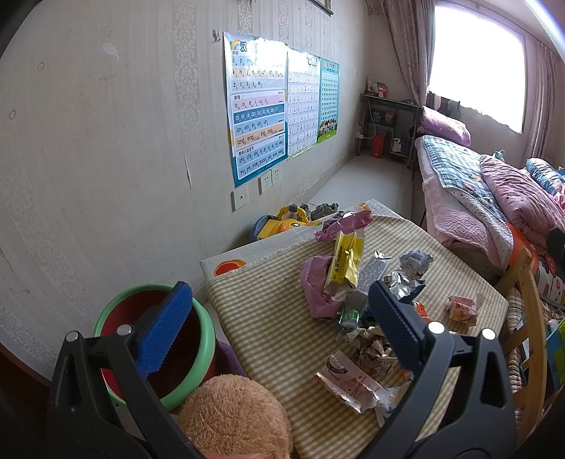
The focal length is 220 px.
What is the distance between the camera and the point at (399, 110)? 208.3 cm.
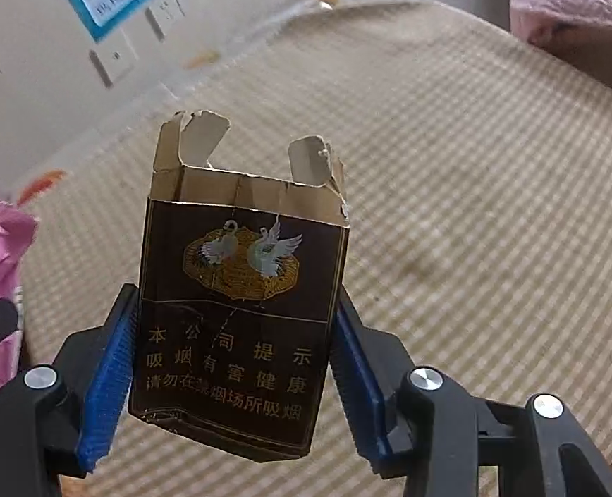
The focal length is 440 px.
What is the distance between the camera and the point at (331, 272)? 10.2 cm.
